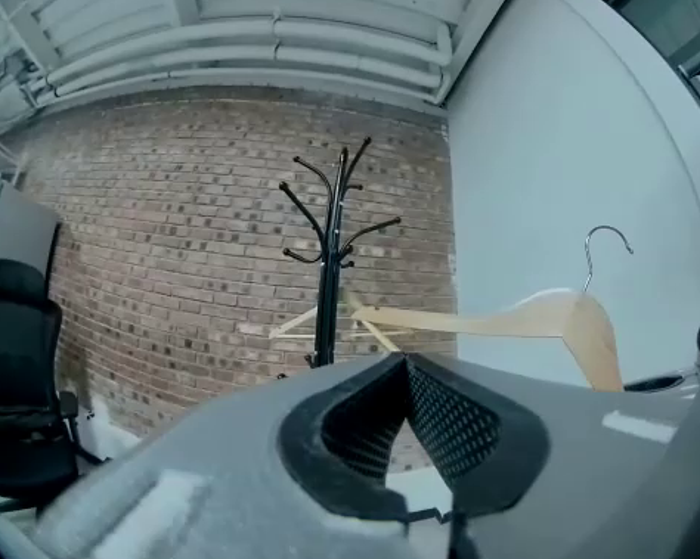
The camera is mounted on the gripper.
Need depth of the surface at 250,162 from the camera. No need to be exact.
107 centimetres

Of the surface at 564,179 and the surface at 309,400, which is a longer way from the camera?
The surface at 564,179

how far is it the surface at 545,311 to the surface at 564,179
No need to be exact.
61 centimetres

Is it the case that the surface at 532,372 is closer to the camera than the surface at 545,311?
No

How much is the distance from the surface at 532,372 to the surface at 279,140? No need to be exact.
155 centimetres

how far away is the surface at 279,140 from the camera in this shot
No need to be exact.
109 centimetres

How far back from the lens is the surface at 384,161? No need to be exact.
112 centimetres

